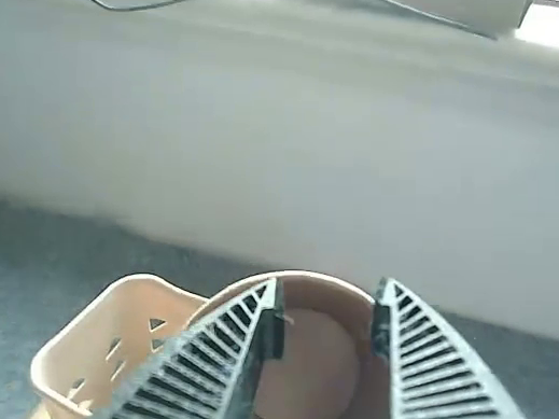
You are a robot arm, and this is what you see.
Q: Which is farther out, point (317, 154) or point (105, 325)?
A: point (317, 154)
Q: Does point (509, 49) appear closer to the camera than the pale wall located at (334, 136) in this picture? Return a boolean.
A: true
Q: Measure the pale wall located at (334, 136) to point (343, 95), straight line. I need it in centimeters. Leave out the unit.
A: 3.8
